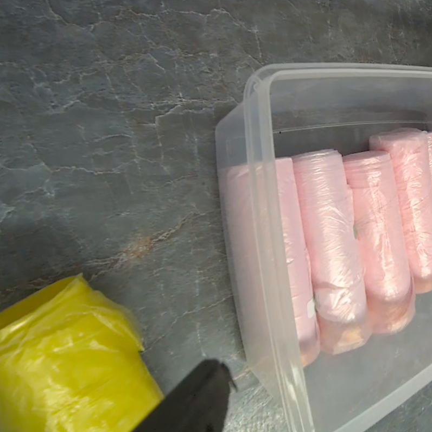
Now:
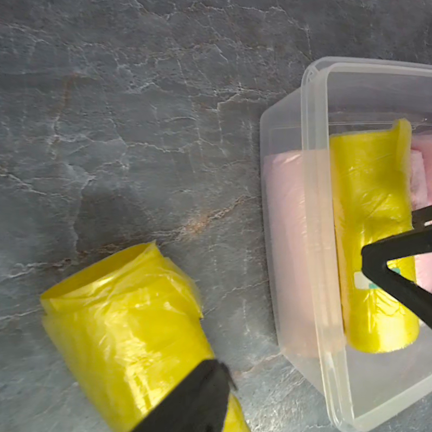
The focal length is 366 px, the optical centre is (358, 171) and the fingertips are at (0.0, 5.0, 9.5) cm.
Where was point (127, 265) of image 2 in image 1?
[44, 306]
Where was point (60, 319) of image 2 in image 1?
out of view
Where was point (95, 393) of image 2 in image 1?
out of view
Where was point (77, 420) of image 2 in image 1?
out of view
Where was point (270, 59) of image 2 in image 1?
[214, 66]
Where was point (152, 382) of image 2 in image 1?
[80, 429]
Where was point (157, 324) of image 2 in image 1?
[82, 366]
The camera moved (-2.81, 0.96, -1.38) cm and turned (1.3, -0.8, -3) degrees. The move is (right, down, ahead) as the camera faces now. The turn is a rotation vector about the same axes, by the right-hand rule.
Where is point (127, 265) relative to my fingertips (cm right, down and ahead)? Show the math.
Same point in image 1: (44, 306)
Lens distortion: small
Without the rotation = (44, 306) rotated by (-1.3, 0.8, 3) degrees = (43, 297)
Disparity in x = 43 − 127 = -84 px
Pixels from centre = 43 − 358 = -315 px
Depth = (focal length × move right − pixels from centre × move ahead) ÷ disparity = (366 × (-2.81) − (-315) × (-1.38)) ÷ (-84) = (-1028.46 − 434.7) ÷ (-84) = -1463.16 ÷ (-84) = 17.4 cm
Right of the camera ≈ -11.0 cm
Down from the camera ≈ 4.2 cm
From the fingertips = (right, down, depth) − fingertips = (-11.0, 4.2, 17.4) − (0.0, 5.0, 9.5) = (-11.0, -0.8, 7.9) cm
Between the fingers? no
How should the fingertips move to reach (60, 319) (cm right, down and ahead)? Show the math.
Same point in image 1: out of view, so can't triangulate
Depth by eye ≈ 16.4 cm
Right of the camera ≈ -13.4 cm
Down from the camera ≈ 6.2 cm
From the fingertips = (right, down, depth) − fingertips = (-13.4, 6.2, 16.4) − (0.0, 5.0, 9.5) = (-13.4, 1.2, 6.9) cm
Between the fingers? no
